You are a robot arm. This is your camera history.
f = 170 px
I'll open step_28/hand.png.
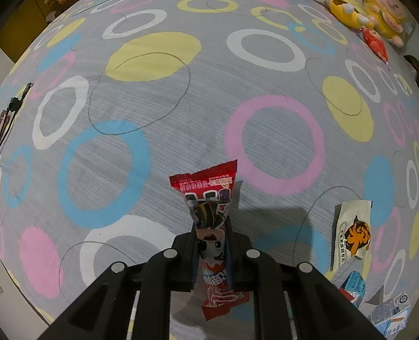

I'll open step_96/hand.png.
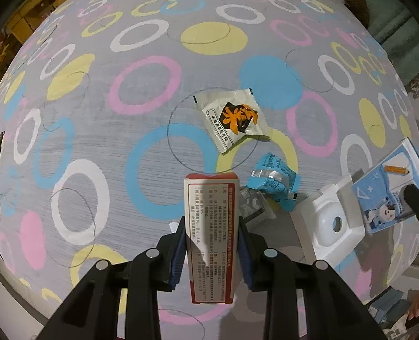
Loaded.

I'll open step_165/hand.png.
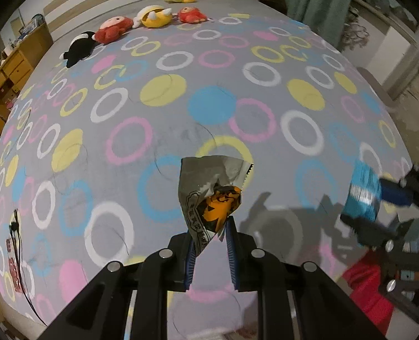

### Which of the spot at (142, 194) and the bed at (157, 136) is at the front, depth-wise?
the spot at (142, 194)

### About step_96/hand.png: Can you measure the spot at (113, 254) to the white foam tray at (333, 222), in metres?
0.264 m

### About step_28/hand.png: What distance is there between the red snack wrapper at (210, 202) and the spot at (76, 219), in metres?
0.129 m

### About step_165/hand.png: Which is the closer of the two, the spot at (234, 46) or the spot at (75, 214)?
the spot at (75, 214)

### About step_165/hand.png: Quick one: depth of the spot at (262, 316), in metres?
0.043 m

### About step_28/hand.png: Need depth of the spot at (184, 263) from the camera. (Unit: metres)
0.072 m

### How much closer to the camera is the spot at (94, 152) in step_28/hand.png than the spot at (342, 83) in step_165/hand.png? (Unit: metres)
0.269 m

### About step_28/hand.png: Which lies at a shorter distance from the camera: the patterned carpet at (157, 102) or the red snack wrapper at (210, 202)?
the red snack wrapper

